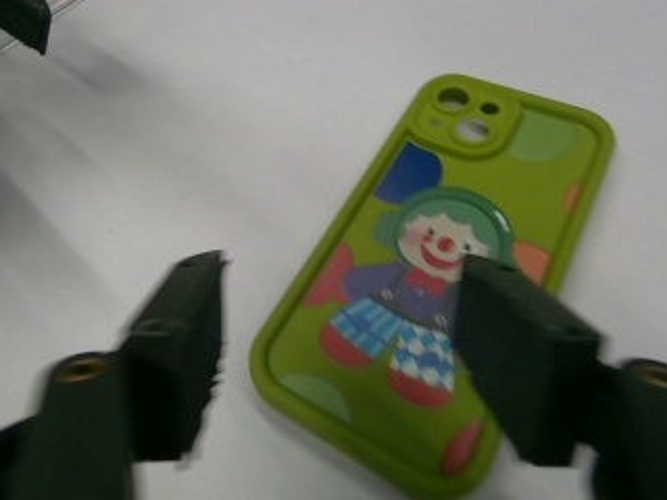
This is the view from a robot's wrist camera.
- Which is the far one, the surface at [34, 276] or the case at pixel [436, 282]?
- The surface at [34, 276], I'd say.
